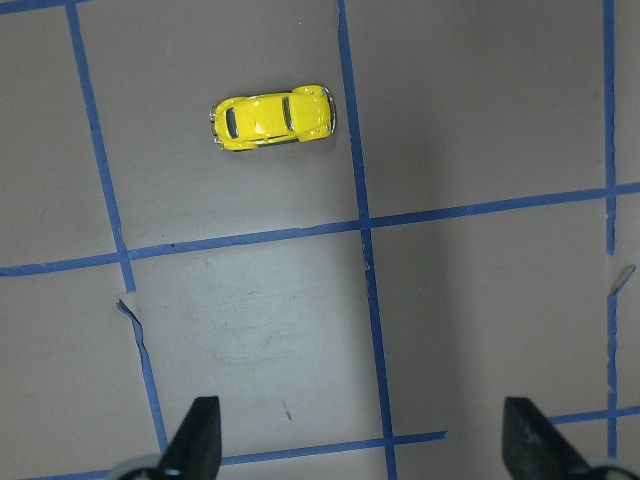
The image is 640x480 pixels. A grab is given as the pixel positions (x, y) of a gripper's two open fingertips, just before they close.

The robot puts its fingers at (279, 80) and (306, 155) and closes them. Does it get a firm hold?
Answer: Yes

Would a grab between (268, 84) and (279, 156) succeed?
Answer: Yes

